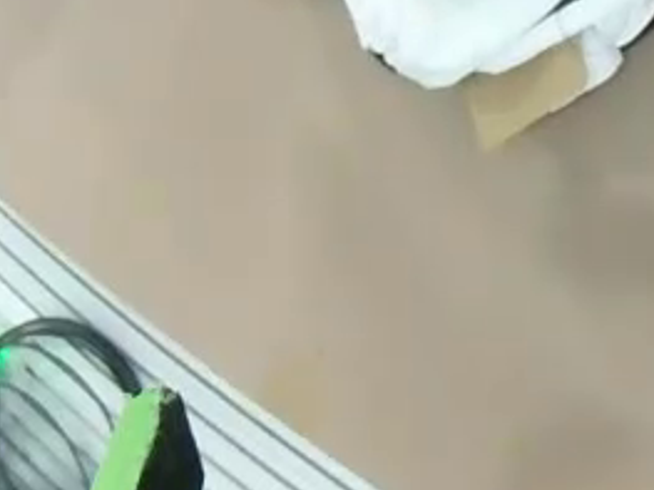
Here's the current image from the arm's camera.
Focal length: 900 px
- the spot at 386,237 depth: 51 centimetres.
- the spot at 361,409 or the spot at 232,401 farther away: The spot at 232,401.
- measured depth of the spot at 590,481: 47 centimetres.
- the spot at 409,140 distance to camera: 50 centimetres.
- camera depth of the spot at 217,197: 56 centimetres.
